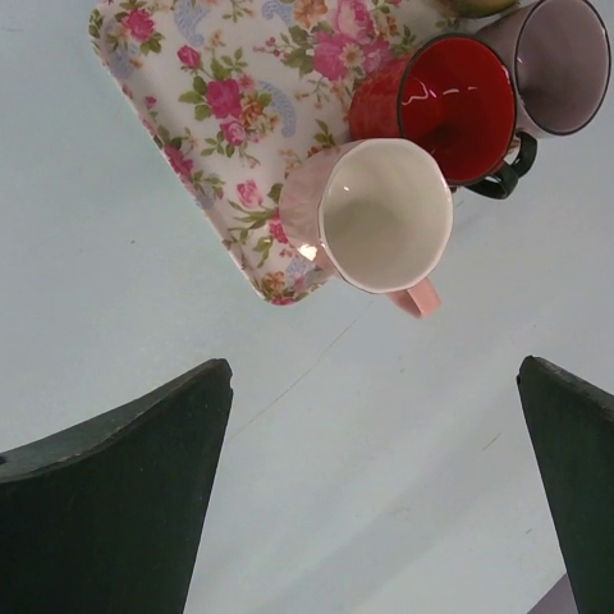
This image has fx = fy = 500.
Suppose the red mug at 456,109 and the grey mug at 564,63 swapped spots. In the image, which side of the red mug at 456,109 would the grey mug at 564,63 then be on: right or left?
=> left
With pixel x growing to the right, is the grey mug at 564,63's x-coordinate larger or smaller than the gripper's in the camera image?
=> larger
